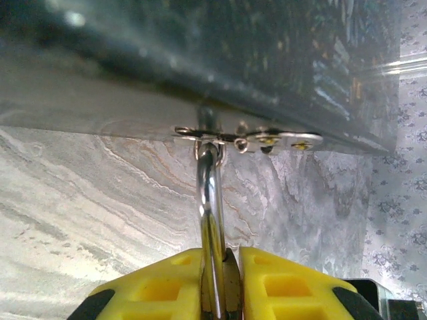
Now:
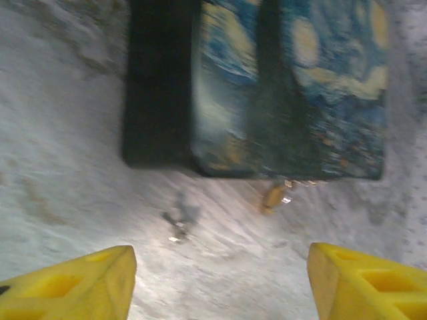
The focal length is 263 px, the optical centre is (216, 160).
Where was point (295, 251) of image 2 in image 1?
hidden
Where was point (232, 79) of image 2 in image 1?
out of view
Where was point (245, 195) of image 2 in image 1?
[114, 187]
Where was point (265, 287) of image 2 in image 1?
out of view
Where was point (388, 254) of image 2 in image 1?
[352, 250]
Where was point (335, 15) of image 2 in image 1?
out of view
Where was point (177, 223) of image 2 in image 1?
out of view
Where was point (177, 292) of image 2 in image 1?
out of view
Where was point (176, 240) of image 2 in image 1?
out of view
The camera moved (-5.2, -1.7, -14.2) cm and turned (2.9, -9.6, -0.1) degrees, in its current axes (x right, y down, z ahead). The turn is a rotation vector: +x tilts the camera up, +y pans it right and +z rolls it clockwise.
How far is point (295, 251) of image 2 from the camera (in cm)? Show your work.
In image 1: hidden, so can't triangulate
Depth ≈ 31.2 cm
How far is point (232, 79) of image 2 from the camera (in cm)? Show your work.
In image 1: out of view, so can't triangulate
Depth ≈ 12.8 cm
